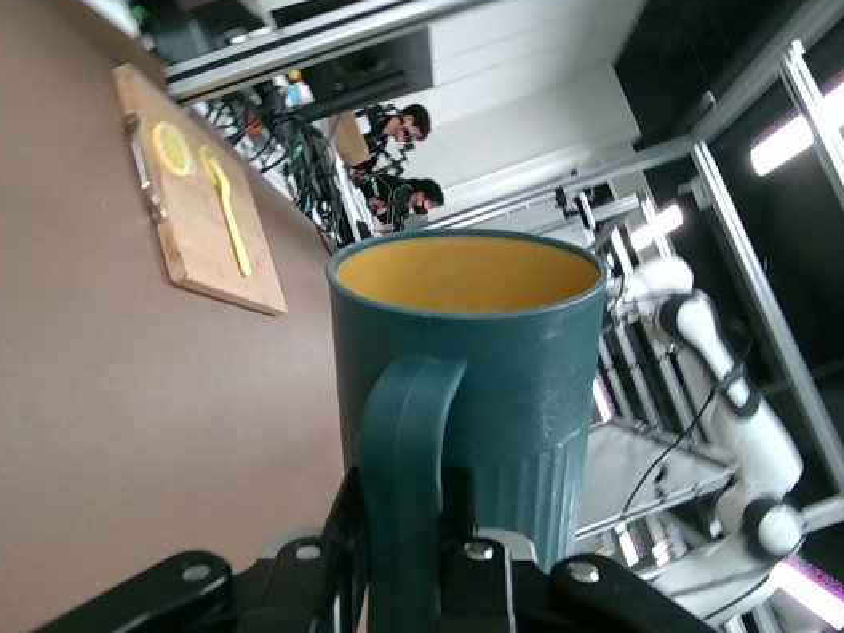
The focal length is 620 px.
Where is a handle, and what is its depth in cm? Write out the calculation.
Position in the image: (414, 390)
Opposite edges: (364, 496), (442, 505)
Size in the image = sqrt((442 - 364)**2 + (505 - 496)**2) = 79 px
True size ~ 1.7 cm
Distance = focal length * true size / size in the image = 620 * 1.7 / 79 = 13.3 cm
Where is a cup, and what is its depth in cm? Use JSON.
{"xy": [467, 330], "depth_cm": 13.7}
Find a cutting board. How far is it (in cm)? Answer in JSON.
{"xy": [202, 258], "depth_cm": 64.8}
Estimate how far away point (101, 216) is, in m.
0.50
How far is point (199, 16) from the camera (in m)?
0.80
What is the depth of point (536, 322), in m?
0.14
